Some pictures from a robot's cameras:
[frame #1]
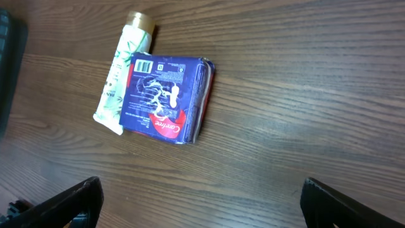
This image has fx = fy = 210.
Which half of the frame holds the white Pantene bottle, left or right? left
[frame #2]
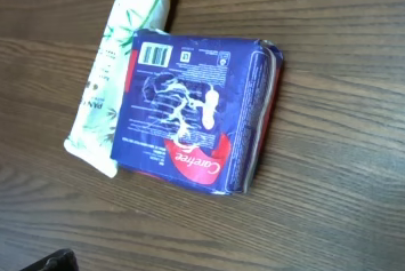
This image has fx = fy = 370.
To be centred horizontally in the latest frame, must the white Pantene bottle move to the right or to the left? right
